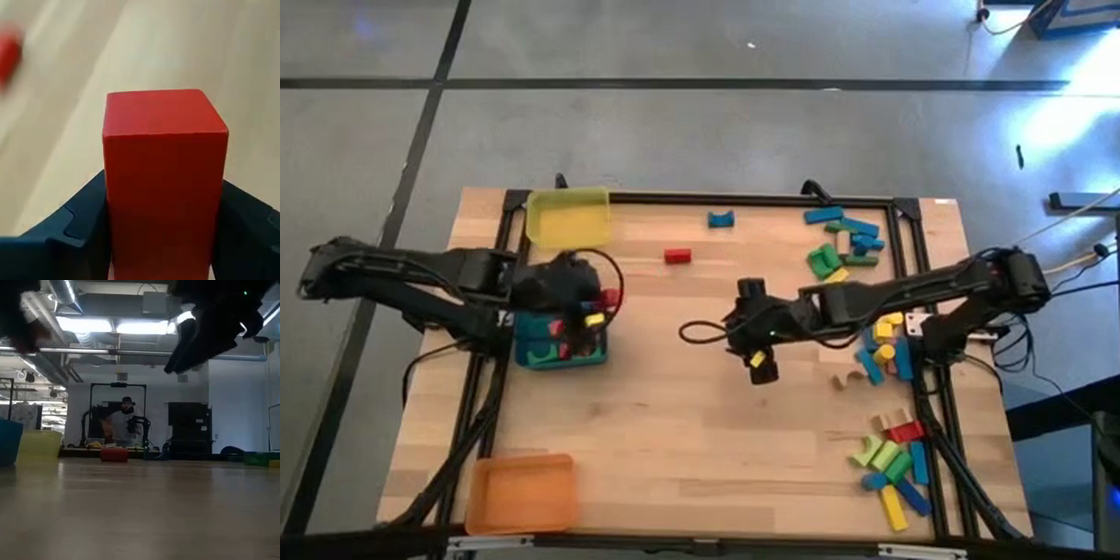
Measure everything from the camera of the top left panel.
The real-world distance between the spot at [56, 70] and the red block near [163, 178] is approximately 29.0 cm.
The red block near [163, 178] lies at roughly 7.5 cm from the camera.
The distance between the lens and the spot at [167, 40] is 36.0 cm.
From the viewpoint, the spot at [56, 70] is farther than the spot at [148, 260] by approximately 24.4 cm.
